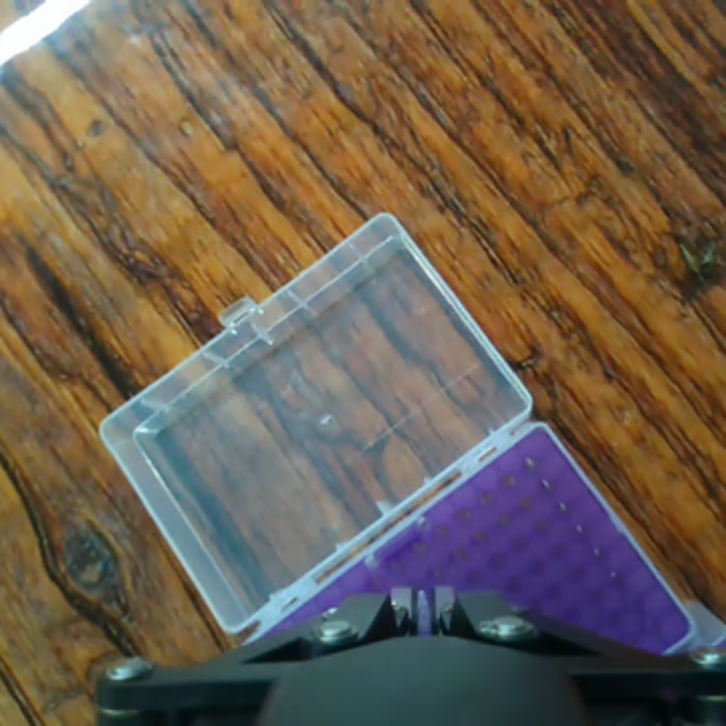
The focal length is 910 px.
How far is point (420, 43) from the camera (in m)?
0.336
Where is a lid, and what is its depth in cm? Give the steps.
Position in the image: (287, 442)
Endpoints: (163, 533), (461, 304)
Size in the image = √((461 − 163)² + (533 − 304)²) = 376 px
True size ≈ 13.2 cm
Distance from the camera = focal length × true size ÷ size in the image = 910 × 13.2 ÷ 376 = 31.9 cm
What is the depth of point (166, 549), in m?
0.336
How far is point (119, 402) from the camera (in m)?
0.336
